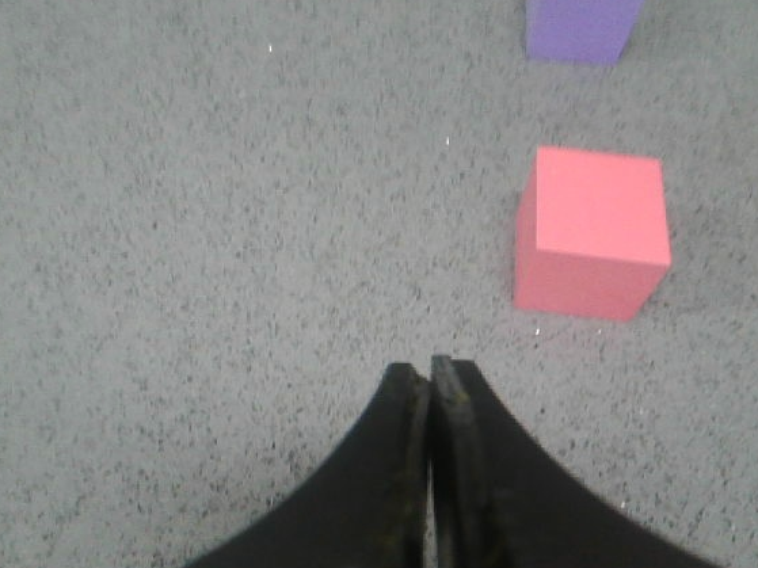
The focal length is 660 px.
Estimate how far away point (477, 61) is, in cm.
43.4
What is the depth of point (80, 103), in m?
0.39
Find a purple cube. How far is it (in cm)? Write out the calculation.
Pixel: (585, 3)
Edge pixels: (526, 11), (637, 11)
Span in pixels = 637 - 526 = 111 px
Physical span ≈ 6.8 cm
Depth = focal length * physical span / span in pixels = 660 * 6.8 / 111 = 40.4 cm
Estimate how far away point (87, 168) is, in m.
0.37
